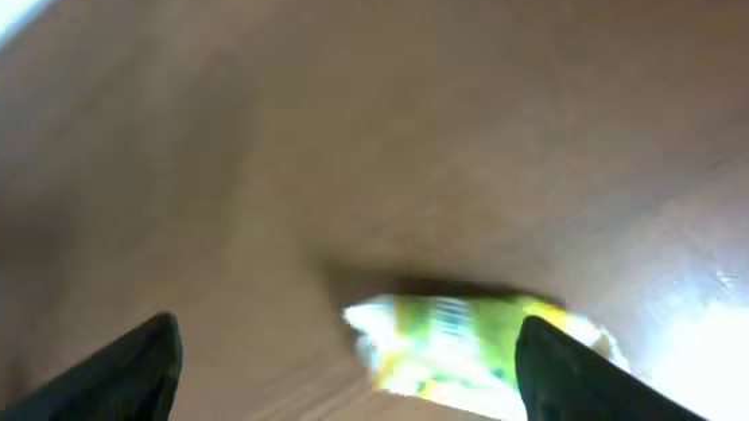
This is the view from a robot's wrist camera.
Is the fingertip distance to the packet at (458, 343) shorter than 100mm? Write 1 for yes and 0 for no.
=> 0
